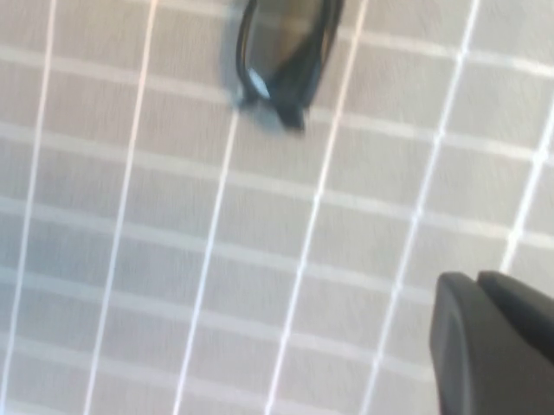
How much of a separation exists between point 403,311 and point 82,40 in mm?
210

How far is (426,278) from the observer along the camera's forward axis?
0.262 m

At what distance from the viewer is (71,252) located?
0.275 m

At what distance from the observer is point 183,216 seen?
26.8cm

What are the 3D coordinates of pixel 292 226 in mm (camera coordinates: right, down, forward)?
(11, 7, 264)

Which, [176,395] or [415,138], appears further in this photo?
[176,395]

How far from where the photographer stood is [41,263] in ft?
0.911

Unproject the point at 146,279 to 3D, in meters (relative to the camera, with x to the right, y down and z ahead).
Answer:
(-0.065, 0.035, 0.274)

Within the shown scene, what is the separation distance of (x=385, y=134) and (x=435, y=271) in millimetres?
73

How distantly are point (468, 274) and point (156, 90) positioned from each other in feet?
0.589

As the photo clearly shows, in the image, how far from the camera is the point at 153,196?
26.7 cm

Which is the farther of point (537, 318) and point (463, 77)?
point (463, 77)

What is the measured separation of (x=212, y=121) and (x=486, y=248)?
14.9cm

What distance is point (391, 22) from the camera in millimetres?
245

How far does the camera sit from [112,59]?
258mm

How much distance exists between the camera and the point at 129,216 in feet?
0.885

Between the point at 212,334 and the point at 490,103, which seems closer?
the point at 490,103

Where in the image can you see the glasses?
[285,47]
